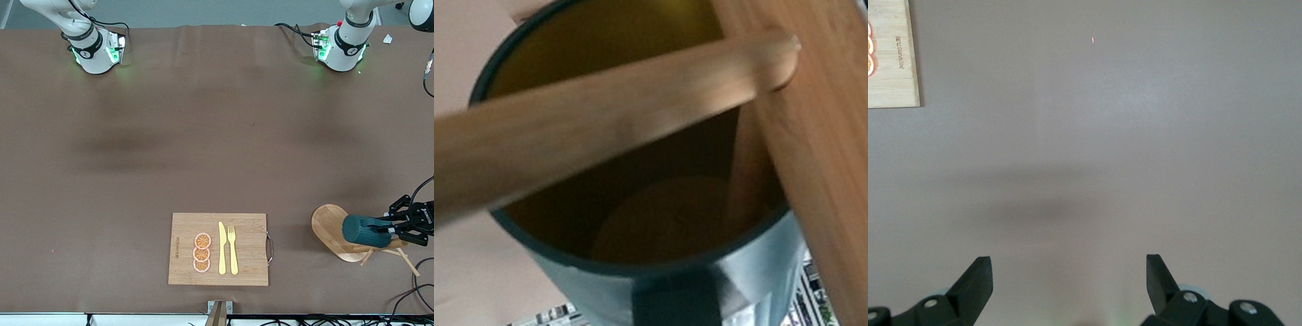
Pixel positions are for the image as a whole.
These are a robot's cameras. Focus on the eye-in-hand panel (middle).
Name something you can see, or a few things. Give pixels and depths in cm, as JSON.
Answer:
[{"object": "thick post", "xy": [818, 64], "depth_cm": 9.6}]

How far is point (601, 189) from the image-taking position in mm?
192

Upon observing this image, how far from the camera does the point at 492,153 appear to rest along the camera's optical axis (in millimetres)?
66

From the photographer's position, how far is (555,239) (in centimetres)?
16.5

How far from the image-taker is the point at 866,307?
88mm

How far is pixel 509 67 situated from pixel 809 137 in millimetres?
78

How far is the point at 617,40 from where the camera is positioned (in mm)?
159

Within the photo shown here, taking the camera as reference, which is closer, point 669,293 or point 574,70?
point 669,293

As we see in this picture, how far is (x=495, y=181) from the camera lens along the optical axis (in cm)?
6.7

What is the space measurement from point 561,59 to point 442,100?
434 millimetres

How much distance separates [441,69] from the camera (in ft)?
1.688

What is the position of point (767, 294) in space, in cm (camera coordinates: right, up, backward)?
(2.6, -3.0, -13.6)

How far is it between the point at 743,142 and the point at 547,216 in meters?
0.063

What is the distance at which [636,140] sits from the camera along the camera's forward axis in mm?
79

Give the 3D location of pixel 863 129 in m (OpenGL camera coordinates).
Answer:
(0.033, 0.005, -0.092)

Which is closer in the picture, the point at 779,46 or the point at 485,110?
the point at 485,110

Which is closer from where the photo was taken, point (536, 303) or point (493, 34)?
point (493, 34)

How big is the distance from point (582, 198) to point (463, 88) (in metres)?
0.398
